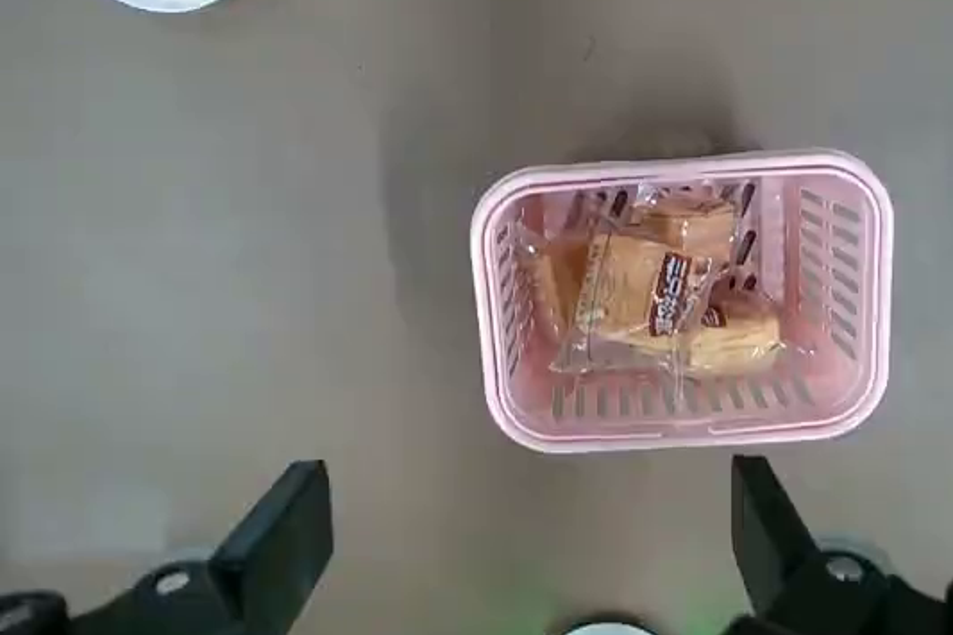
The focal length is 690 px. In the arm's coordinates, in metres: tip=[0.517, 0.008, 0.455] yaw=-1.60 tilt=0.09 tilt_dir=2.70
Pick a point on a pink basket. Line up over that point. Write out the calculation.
Pink basket: pixel (816, 211)
Going straight down, the gripper lands at: (583, 181)
Error right in the image: about 0.180 m
Error up in the image: about -0.016 m
Image right, in the arm's axes = (cos(yaw), sin(yaw)) = (cos(-1.60), sin(-1.60)) = (-0.029, -1.000)
Image up, in the arm's axes = (-sin(yaw), cos(yaw)) = (1.000, -0.029)
Move = error right * image right + error up * image up = 0.180 * (-0.029, -1.000) + (-0.016) * (1.000, -0.029) = (-0.021, -0.180) m
New position = tip + move = (0.517, 0.008) + (-0.021, -0.180) = (0.496, -0.172) m
Length of the move = sqrt((-0.021)^2 + (-0.180)^2) = 0.181 m
Lined up before moving (within 0.02 m)? 0.181 >= 0.02, so no
